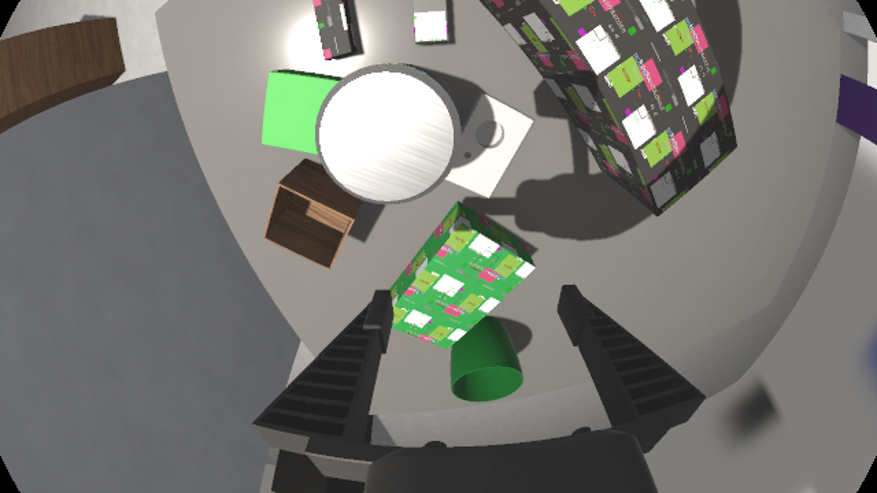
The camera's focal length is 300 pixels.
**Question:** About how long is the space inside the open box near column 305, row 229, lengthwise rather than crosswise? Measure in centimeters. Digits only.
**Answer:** 6

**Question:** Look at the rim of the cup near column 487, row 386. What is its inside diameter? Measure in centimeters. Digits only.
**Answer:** 8

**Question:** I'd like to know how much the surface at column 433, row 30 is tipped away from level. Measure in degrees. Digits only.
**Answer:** 0

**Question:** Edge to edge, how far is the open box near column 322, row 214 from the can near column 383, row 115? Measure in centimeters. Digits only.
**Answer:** 4

